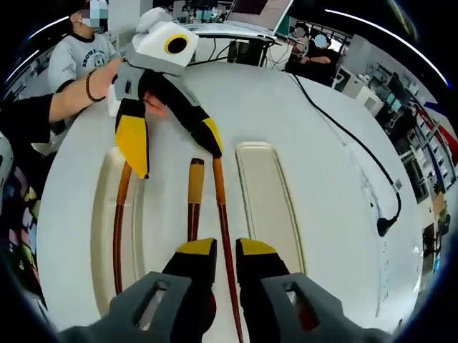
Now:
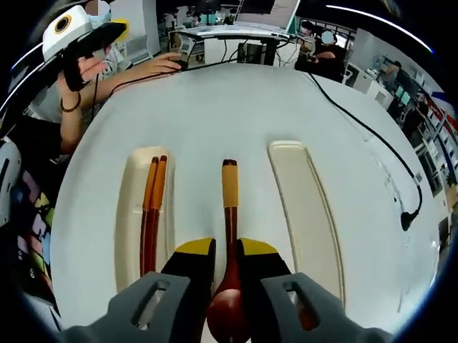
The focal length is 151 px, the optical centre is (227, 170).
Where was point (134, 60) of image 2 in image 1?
[124, 53]
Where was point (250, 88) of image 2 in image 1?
[229, 89]
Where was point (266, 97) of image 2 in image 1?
[243, 98]
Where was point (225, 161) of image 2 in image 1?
[193, 159]
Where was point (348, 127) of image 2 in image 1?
[326, 130]
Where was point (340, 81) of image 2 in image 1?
[330, 84]
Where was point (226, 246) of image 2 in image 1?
[187, 240]
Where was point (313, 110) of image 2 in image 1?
[290, 112]
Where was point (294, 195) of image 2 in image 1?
[257, 195]
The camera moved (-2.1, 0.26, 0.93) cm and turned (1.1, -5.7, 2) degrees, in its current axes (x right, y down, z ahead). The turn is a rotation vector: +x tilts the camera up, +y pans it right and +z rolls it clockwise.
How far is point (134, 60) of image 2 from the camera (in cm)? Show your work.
Same point in image 1: (124, 53)
Lens distortion: too large to triangulate
Depth ≈ 159.5 cm
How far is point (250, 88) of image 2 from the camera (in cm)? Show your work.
Same point in image 1: (229, 89)
Lens distortion: too large to triangulate
Depth ≈ 27.0 cm
